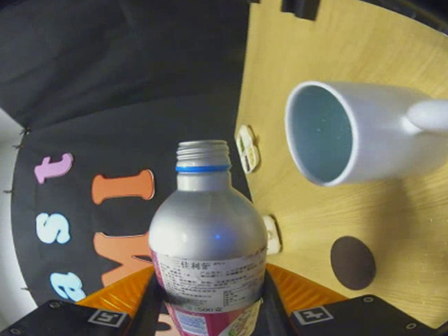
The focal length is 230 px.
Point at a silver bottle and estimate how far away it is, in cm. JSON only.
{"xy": [208, 240], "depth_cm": 9.6}
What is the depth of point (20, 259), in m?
0.88
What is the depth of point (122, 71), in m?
0.72
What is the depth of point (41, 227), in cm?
92.0
